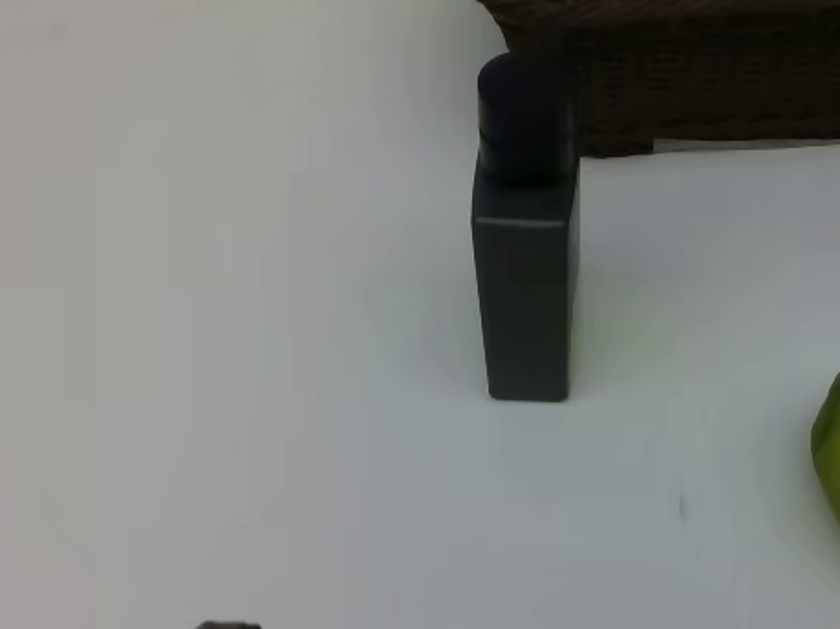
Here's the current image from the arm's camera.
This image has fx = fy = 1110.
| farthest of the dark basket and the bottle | The dark basket |
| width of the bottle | 1.4 inches |
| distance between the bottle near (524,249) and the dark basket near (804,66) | 7.9 inches |
